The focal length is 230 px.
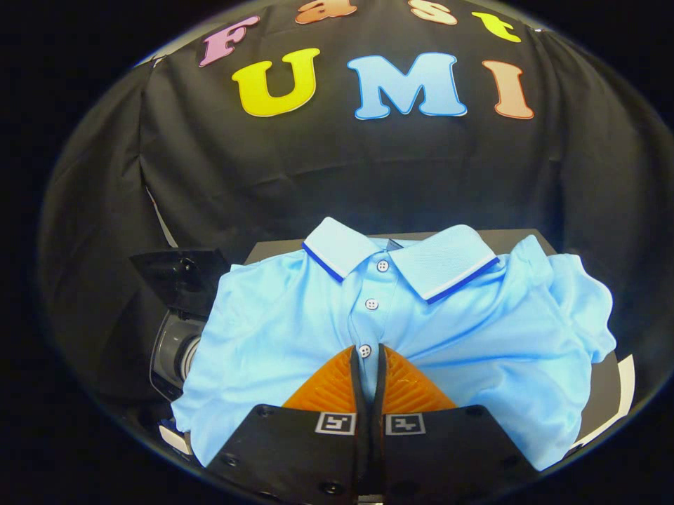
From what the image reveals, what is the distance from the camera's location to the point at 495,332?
0.120 meters

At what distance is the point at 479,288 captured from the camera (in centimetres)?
15.3

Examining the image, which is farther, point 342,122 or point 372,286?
point 342,122

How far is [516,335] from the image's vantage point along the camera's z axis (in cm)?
11.0

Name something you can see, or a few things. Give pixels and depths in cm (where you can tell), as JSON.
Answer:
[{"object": "light blue polo shirt", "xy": [481, 330], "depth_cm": 12.8}, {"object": "small washing machine", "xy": [176, 344]}]

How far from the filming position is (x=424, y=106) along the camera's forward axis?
1.800 feet

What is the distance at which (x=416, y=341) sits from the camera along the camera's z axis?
139 millimetres

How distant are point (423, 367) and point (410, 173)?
0.727 meters

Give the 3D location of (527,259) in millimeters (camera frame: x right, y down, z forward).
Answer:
(165, 5, 151)

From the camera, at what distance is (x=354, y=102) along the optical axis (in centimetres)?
59.5

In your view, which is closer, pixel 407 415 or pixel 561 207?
pixel 407 415

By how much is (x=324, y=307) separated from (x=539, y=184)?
3.146ft

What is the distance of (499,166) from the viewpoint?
2.001 ft

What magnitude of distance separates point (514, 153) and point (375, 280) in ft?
2.689

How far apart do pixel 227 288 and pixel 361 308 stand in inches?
5.64

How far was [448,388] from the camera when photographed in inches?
4.01

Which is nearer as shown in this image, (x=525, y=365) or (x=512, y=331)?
(x=525, y=365)

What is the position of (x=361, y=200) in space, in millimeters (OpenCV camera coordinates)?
(84, -214, 796)
